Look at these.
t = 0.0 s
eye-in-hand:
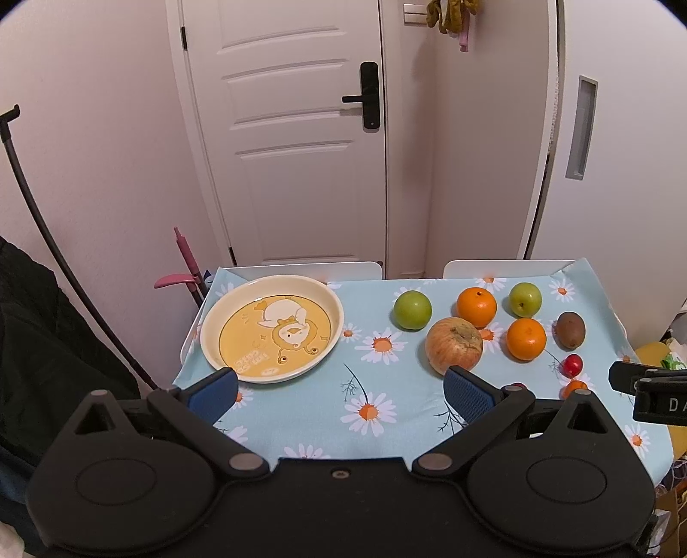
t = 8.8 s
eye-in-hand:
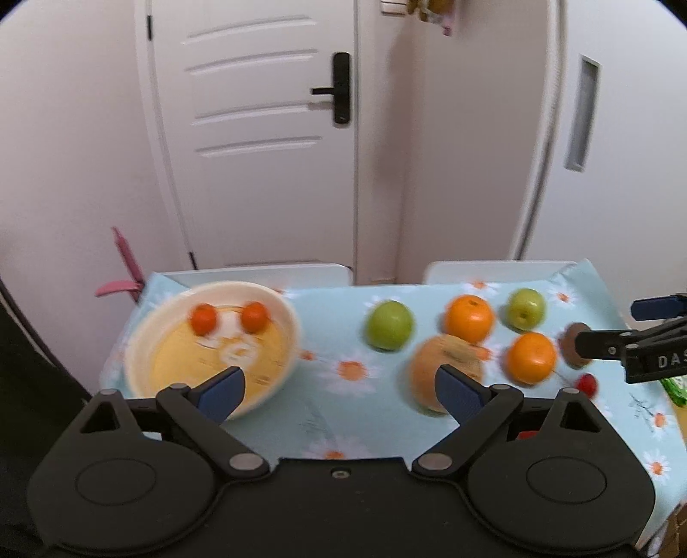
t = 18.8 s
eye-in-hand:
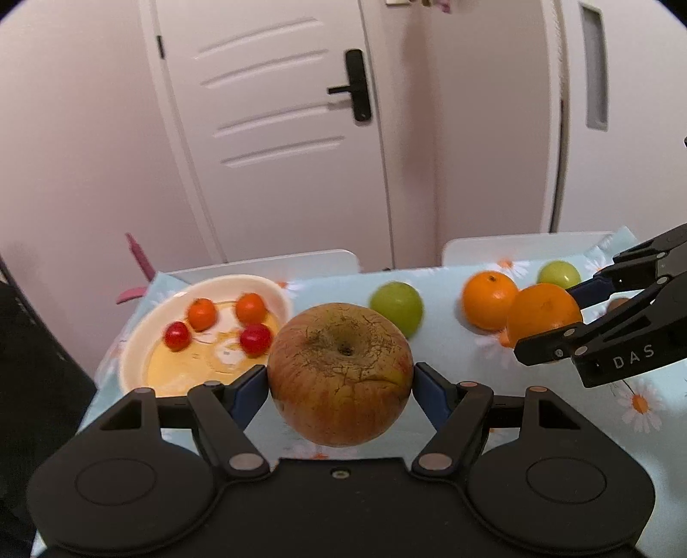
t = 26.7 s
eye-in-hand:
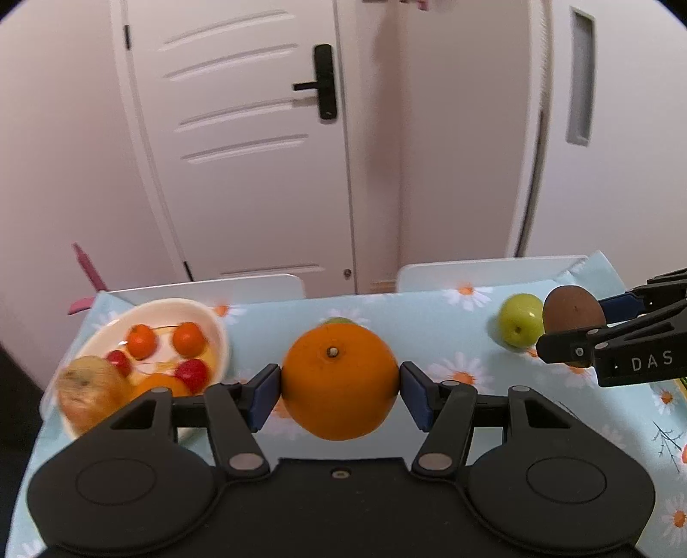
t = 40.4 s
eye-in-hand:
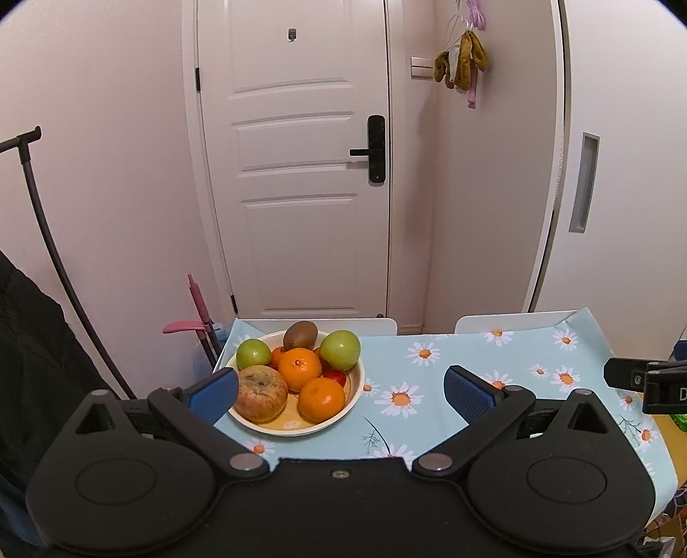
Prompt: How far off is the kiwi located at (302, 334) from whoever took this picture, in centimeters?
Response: 45.3

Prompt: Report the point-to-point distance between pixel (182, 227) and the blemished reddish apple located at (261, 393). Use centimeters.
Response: 101.9

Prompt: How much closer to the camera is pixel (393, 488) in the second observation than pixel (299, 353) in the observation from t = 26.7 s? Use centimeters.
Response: 8.5

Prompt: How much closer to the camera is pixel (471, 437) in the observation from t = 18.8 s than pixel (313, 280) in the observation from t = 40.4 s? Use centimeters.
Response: 141.5

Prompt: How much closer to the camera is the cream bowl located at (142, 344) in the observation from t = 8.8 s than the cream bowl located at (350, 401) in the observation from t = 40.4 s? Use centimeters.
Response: 6.8

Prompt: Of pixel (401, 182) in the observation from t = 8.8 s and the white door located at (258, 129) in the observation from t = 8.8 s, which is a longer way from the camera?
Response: pixel (401, 182) in the observation from t = 8.8 s

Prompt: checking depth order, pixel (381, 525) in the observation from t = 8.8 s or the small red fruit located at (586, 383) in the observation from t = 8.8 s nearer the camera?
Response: pixel (381, 525) in the observation from t = 8.8 s

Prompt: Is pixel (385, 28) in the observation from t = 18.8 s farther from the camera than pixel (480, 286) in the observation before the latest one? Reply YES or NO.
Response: YES.

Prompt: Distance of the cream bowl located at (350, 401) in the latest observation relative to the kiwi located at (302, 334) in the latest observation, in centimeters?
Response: 12.3

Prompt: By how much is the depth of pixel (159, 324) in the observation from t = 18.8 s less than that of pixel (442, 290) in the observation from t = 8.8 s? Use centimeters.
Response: 8.2

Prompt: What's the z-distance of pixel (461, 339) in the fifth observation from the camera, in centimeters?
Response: 51.9

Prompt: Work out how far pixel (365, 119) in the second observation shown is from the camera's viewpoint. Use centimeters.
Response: 104.0

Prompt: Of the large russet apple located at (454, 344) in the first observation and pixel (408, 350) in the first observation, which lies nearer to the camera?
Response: large russet apple located at (454, 344) in the first observation

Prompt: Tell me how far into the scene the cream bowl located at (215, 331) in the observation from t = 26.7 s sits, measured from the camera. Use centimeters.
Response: 29.5

